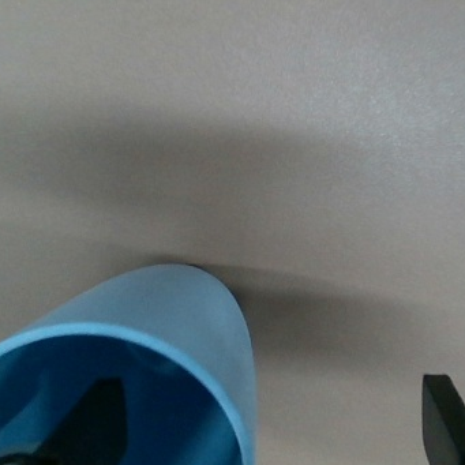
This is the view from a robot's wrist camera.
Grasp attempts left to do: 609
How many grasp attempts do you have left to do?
I have 609 grasp attempts left to do.
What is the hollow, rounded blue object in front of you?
It looks like a blue plastic cup.
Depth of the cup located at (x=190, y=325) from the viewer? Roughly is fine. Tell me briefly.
Approximately 14 cm.
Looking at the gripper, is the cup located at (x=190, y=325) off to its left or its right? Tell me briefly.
Left, as far as I can tell.
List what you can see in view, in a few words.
Blue cup, grey surface, black gripper fingers
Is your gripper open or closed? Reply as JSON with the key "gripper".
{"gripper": "open"}
